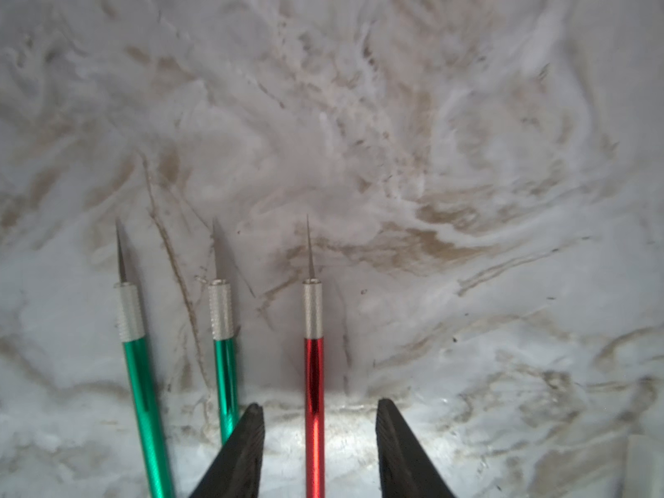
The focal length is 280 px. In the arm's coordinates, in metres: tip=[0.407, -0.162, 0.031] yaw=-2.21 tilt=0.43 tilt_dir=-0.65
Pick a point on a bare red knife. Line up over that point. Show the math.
Bare red knife: pixel (313, 366)
Where the gripper would land: (316, 394)
Gap right in the image ~ -0.001 m
Gap up in the image ~ 0.010 m
Image right, in the arm's axes = (cos(yaw), sin(yaw)) = (cos(-2.21), sin(-2.21)) = (-0.597, -0.803)
Image up, in the arm's axes = (-sin(yaw), cos(yaw)) = (0.803, -0.597)
Move = gap right * image right + gap up * image up = -0.001 * (-0.597, -0.803) + 0.010 * (0.803, -0.597) = (0.009, -0.005) m
Target = tip + move = (0.407, -0.162) + (0.009, -0.005) = (0.416, -0.167) m
Distance to move = sqrt(0.009**2 + (-0.005)**2) = 0.010 m
Lined up before the move (within 0.02 m)? 0.010 < 0.02, so yes
